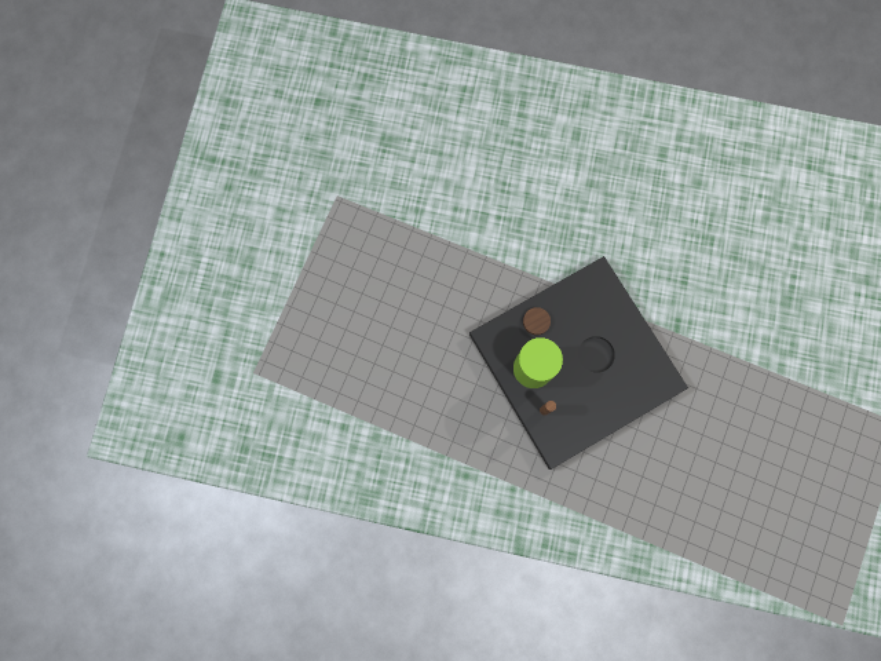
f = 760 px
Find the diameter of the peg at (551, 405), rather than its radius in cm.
1cm
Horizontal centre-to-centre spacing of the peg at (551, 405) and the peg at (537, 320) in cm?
10cm
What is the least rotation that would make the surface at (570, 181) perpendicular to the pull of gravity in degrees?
0°
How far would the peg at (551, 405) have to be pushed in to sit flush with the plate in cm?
5cm
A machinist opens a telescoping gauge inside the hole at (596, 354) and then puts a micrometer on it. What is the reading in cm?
4cm
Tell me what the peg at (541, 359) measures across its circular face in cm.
4cm
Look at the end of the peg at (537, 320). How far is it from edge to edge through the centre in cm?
3cm
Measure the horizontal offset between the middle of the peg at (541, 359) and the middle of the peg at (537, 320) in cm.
5cm
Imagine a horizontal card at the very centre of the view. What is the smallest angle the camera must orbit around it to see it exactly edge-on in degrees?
79°
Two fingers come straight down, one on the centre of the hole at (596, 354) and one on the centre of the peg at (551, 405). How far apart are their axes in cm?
9cm
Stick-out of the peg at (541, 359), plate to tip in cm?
7cm
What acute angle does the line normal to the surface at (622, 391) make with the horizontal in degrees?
90°
